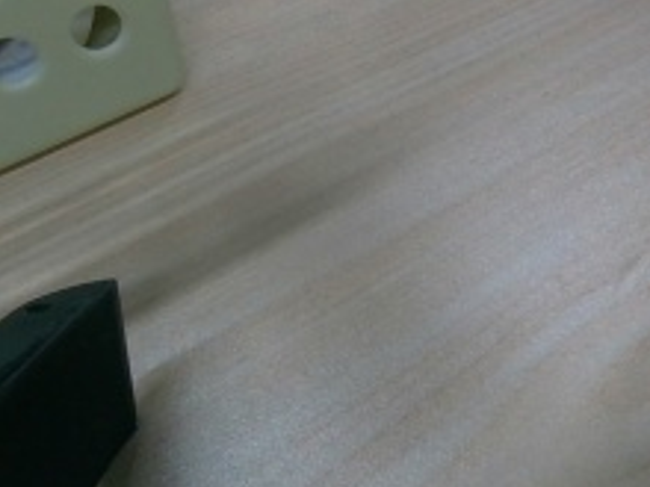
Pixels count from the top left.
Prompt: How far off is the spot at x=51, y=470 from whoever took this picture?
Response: 6.8 centimeters

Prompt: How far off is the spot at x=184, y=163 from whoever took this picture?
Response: 12.6 centimeters

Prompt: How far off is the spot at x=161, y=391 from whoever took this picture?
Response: 10.0 centimeters

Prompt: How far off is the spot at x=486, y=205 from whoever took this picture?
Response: 11.6 centimeters

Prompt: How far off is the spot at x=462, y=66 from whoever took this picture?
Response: 13.7 centimeters

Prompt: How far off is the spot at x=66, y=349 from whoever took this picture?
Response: 7.2 centimeters

